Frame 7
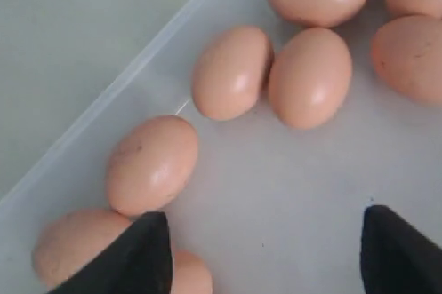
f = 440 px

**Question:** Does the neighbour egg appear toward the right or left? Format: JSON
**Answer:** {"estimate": "right"}

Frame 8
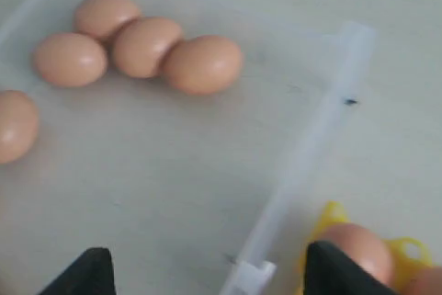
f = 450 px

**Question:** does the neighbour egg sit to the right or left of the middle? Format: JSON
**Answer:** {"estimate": "left"}

